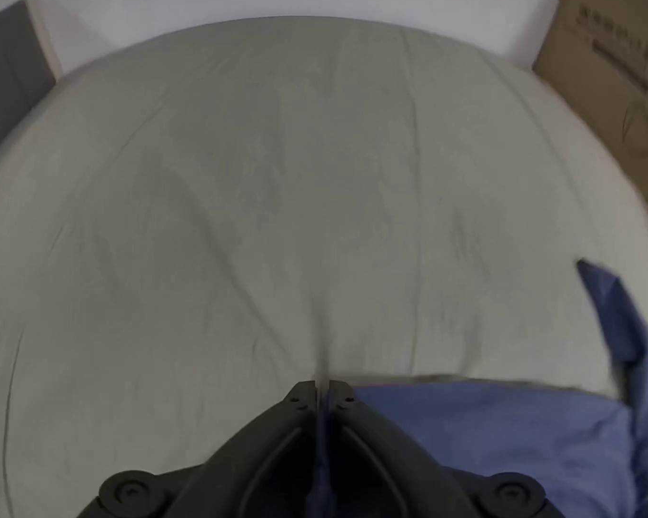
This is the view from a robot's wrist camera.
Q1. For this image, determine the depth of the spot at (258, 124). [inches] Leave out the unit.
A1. 8.5

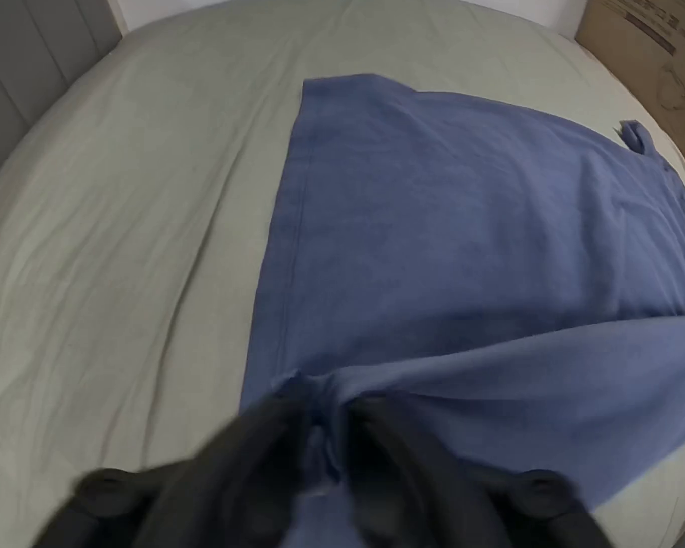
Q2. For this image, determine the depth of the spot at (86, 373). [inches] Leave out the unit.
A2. 5.0

